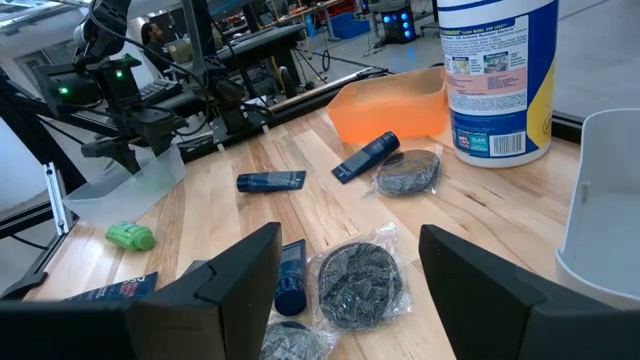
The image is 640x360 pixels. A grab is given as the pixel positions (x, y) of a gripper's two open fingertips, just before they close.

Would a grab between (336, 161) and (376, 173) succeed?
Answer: Yes

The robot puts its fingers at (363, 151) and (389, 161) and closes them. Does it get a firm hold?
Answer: Yes

